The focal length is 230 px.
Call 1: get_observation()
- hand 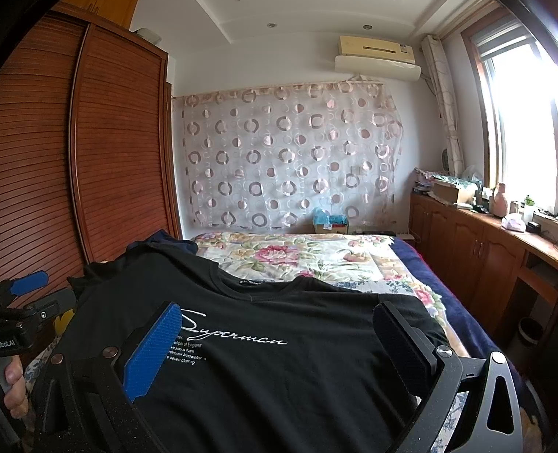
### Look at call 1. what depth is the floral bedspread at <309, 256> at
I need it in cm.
127cm.

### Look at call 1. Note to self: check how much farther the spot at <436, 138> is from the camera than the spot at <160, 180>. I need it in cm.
56cm.

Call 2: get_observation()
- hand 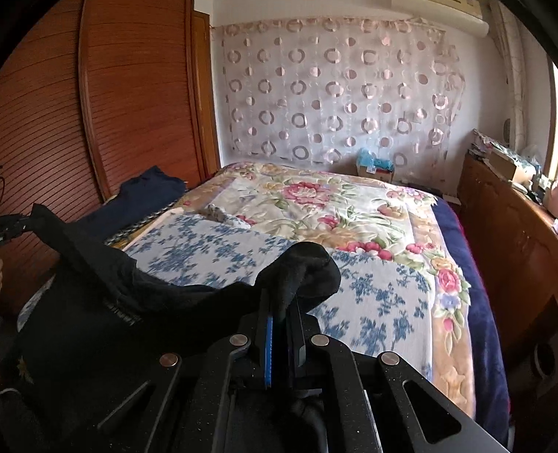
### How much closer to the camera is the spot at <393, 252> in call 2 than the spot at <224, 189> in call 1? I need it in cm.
151cm.

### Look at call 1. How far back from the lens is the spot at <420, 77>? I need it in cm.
164cm.

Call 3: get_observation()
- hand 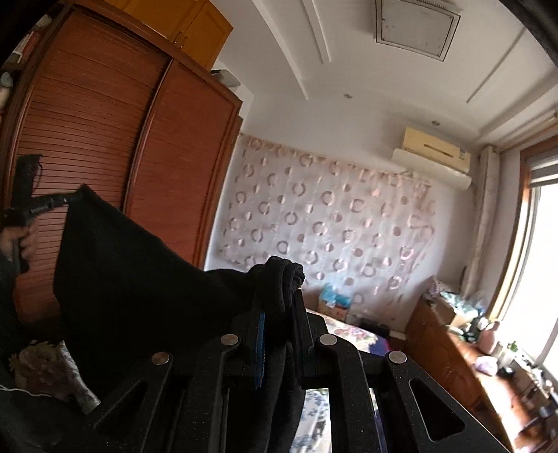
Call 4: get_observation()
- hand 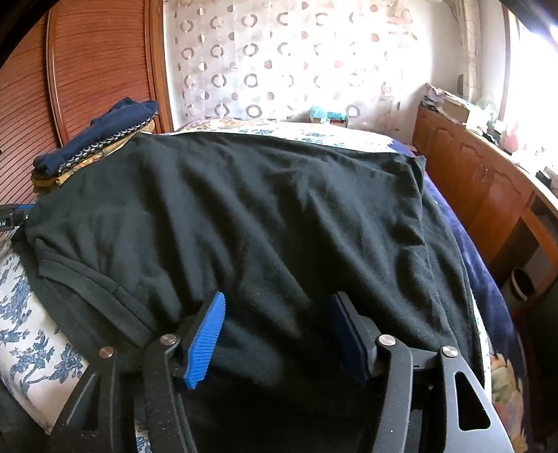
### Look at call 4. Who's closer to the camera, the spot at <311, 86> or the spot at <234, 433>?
The spot at <234, 433>.

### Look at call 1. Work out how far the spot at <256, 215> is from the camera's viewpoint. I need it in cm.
226cm.

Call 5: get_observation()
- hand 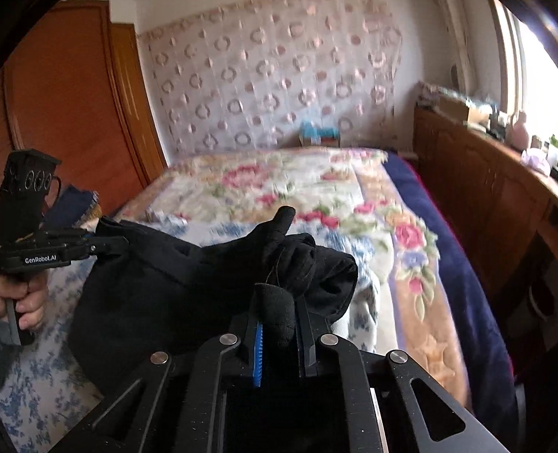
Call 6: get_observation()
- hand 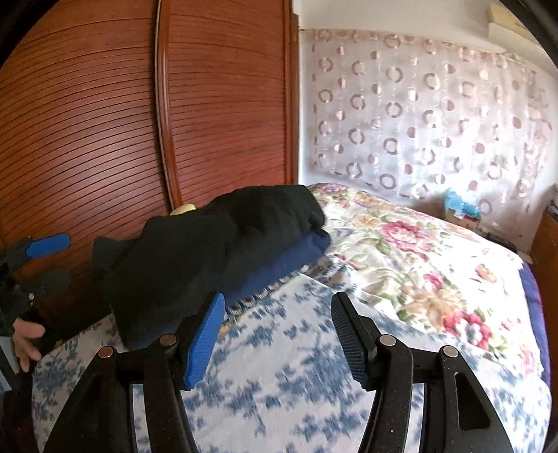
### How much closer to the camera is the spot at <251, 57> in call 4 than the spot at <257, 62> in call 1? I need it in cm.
28cm.

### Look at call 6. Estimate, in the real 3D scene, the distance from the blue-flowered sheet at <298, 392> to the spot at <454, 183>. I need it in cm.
176cm.

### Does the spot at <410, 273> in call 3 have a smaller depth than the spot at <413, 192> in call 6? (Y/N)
N.

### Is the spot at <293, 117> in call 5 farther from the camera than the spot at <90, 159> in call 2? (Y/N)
Y.

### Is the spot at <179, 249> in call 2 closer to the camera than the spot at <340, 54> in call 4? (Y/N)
Y.

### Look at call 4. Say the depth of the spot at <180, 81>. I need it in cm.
173cm.

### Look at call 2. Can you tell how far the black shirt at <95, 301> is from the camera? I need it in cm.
13cm.

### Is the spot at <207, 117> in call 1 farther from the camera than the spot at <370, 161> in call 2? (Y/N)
Y.

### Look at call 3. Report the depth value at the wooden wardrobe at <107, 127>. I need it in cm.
71cm.

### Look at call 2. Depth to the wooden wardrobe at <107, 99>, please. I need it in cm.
64cm.

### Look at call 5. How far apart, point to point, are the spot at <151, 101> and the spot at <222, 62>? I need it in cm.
79cm.

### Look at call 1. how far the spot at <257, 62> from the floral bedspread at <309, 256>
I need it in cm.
193cm.

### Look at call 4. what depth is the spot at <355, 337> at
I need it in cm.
8cm.

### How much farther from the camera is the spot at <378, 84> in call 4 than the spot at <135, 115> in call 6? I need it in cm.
95cm.

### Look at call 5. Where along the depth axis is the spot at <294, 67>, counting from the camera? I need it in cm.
153cm.

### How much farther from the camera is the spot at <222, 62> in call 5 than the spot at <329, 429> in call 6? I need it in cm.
134cm.

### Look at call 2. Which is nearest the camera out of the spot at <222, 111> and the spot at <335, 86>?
The spot at <335, 86>.

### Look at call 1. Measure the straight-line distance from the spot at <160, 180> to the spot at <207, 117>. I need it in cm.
113cm.

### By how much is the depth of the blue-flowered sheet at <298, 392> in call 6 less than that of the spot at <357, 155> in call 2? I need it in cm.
165cm.

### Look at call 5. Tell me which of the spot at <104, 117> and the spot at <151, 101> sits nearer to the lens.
The spot at <104, 117>.

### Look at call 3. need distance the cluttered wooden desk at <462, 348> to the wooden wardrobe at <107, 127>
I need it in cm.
234cm.

